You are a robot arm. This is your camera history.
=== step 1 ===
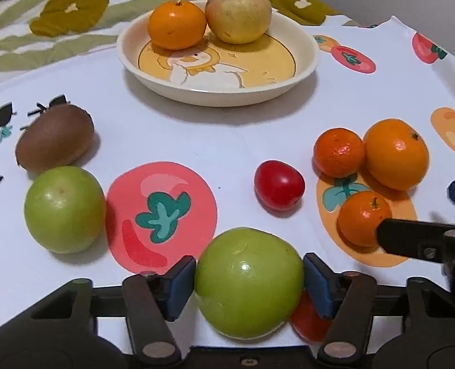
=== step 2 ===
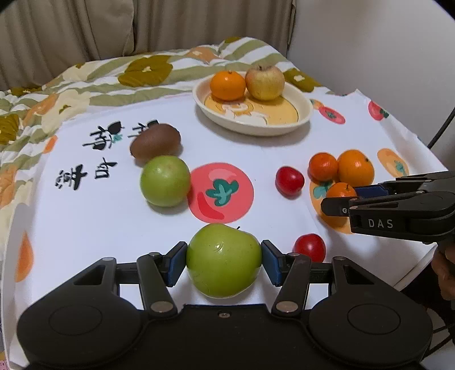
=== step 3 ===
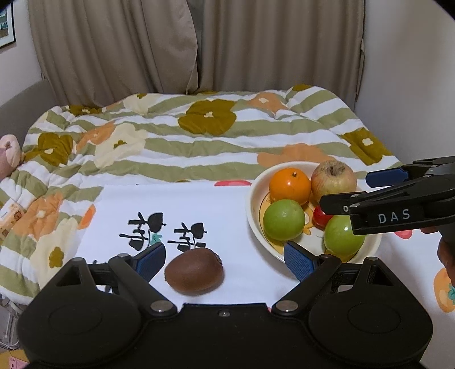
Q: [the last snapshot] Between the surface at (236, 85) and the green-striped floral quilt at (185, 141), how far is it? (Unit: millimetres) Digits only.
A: 647
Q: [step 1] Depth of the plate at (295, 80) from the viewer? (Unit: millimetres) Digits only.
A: 235
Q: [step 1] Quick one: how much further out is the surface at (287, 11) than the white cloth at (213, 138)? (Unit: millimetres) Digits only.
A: 565
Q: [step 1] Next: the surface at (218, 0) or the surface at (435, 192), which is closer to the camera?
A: surface at (435, 192)
